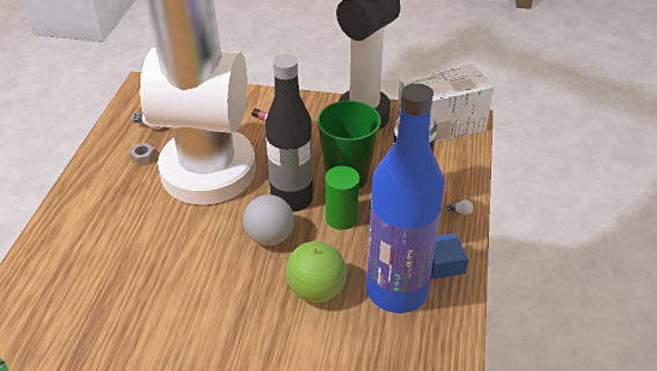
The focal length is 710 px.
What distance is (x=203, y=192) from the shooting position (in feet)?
3.20

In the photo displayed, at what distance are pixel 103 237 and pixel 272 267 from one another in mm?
238

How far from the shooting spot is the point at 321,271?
833 millimetres

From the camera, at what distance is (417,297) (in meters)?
0.85

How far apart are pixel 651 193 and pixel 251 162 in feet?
4.48

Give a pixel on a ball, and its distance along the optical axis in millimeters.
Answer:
(268, 220), 898 millimeters

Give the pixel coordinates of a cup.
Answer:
[348,125]

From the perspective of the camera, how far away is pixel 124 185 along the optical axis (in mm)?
1026

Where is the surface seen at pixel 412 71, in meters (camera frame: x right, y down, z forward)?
(0.280, -0.382, 2.386)

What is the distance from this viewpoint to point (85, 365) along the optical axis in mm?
810

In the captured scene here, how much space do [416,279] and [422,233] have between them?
7.8cm

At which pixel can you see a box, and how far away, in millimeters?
[455, 100], 1049 millimeters

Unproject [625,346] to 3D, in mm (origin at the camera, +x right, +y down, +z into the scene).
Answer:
(652, 354, 1622)

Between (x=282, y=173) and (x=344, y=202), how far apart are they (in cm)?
9.0

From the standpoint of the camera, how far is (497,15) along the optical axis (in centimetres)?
264.4

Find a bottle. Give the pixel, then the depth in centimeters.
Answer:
(288,137), 89.4 centimeters

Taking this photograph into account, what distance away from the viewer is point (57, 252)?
0.93m

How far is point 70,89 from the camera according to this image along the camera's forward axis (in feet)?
7.62
